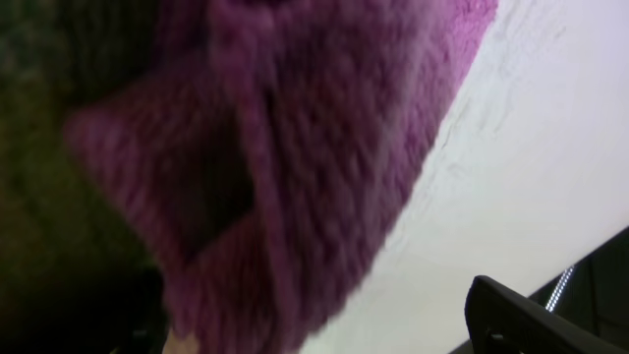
Given 17 cm, is the spot at pixel 503,180 nearer the camera than that? Answer yes or no. no
How far is the spot at pixel 478,340 from me, looking through this camera? Use a full sentence. By my estimate, the spot at pixel 478,340 is 8.8 cm from the camera.
What's the range from the camera to the spot at pixel 516,20? Use a full sentence. In this image, the depth of the spot at pixel 516,20 is roughly 27.8 cm.
What's the depth of the spot at pixel 361,321 in this frame? Use a full sentence. In this image, the depth of the spot at pixel 361,321 is roughly 83.3 cm.
Need the farther of the spot at pixel 545,37 and the spot at pixel 517,113 from the camera. Use a full sentence. Checking the spot at pixel 545,37 against the spot at pixel 517,113, the farther from the camera turns out to be the spot at pixel 517,113.
